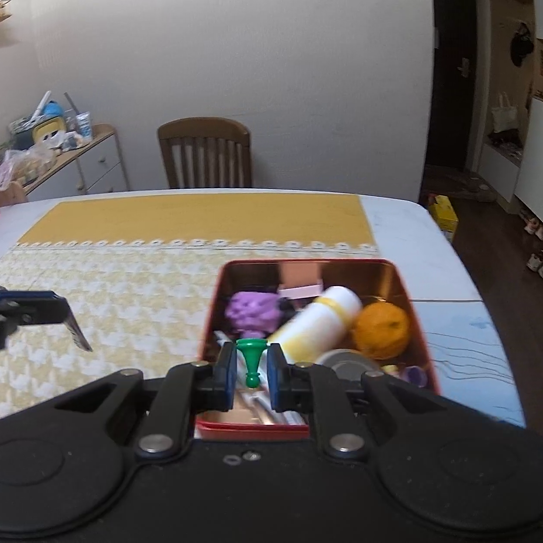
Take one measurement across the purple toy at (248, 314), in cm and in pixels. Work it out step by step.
Real size ~ 5.7 cm
Edges: (224, 314), (283, 314)
Size in pixels = 283 - 224 = 59 px
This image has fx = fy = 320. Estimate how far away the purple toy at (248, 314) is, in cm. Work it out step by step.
Depth = focal length * real size / size in pixels = 320 * 5.7 / 59 = 30.9 cm
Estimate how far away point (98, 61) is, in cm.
100.8
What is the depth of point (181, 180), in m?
1.343
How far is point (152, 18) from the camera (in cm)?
90.0
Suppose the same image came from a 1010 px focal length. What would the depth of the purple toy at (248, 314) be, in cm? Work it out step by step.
Depth = focal length * real size / size in pixels = 1010 * 5.7 / 59 = 97.6 cm
